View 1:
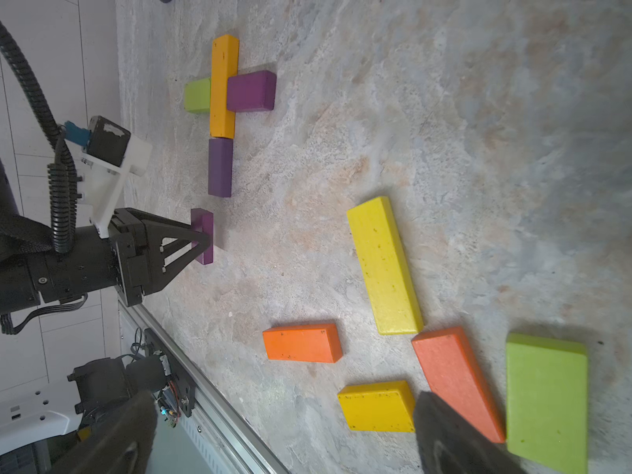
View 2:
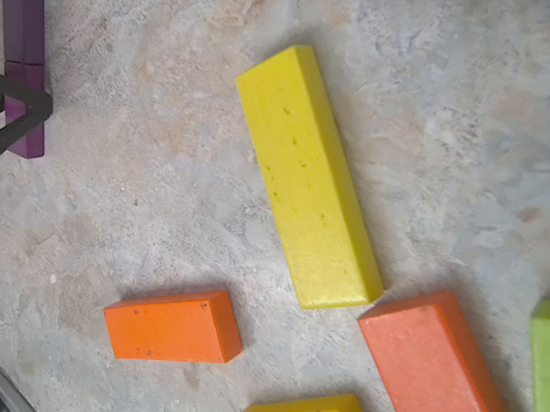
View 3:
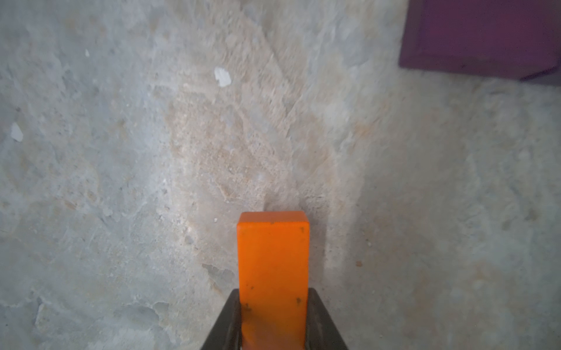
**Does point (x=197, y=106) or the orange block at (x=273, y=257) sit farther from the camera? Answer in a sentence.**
As for point (x=197, y=106) and the orange block at (x=273, y=257), the farther away is point (x=197, y=106).

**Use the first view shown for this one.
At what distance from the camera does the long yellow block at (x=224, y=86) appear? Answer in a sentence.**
The long yellow block at (x=224, y=86) has a depth from the camera of 28.7 cm.

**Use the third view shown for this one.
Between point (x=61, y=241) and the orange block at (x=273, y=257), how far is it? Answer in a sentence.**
distance from the orange block at (x=273, y=257) to point (x=61, y=241) is roughly 12.4 cm

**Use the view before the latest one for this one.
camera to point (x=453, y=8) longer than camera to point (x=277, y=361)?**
no

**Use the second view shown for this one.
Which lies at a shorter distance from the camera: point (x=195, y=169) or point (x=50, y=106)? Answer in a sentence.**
Of the two, point (x=195, y=169) and point (x=50, y=106), the one nearest the camera is point (x=195, y=169).

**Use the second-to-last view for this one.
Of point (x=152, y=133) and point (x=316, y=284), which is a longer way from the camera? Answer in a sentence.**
Checking point (x=152, y=133) against point (x=316, y=284), the farther from the camera turns out to be point (x=152, y=133).

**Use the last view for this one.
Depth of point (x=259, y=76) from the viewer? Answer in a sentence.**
The z-distance from the camera to point (x=259, y=76) is 10.0 cm.

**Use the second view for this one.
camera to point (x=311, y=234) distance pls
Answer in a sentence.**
Point (x=311, y=234) is at a depth of 19.0 cm.

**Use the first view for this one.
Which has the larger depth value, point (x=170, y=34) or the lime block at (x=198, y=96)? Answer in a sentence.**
Between the lime block at (x=198, y=96) and point (x=170, y=34), the one that lies farther from the camera is point (x=170, y=34).

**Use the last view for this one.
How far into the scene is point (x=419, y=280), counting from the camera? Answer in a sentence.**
The camera is separated from point (x=419, y=280) by 11.6 cm.

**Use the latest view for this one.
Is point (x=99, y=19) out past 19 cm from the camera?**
no

